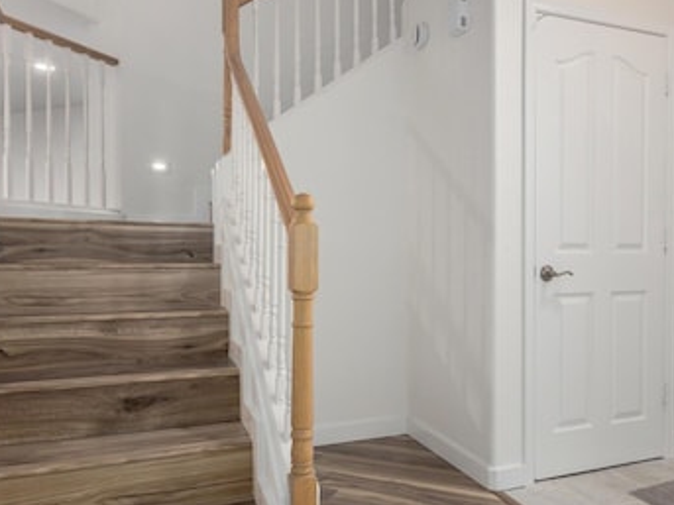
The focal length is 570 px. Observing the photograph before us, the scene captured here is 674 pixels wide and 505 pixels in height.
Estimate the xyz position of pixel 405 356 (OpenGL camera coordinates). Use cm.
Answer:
(38, -57, -308)

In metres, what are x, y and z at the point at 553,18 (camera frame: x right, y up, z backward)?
(0.93, 1.01, -2.38)

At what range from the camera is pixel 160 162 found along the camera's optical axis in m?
4.23

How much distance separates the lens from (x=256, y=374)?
6.41ft

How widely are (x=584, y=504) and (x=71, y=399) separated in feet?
6.29

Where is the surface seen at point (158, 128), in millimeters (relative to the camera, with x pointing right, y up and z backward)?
(-1263, 885, -4201)

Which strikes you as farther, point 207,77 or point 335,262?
point 207,77

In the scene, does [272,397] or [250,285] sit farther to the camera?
[250,285]

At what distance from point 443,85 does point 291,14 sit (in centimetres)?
164

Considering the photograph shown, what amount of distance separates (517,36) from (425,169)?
2.64 ft

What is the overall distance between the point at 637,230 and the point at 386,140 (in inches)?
52.6

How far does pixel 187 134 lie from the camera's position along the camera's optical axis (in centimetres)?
421

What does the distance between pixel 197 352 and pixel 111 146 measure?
220 centimetres

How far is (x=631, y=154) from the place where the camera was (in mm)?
2497

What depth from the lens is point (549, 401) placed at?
2.39 m

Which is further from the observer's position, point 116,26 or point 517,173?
point 116,26

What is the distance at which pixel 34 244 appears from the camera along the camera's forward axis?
2.70 metres

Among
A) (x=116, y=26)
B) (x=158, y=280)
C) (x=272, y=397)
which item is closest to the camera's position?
(x=272, y=397)

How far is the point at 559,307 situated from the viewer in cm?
240

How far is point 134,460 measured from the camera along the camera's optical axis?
1784 millimetres

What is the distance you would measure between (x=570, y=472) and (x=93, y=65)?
12.2 feet

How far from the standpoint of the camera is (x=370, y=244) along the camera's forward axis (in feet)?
9.89

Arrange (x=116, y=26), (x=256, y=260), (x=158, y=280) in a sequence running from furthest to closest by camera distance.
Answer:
(x=116, y=26) > (x=158, y=280) > (x=256, y=260)
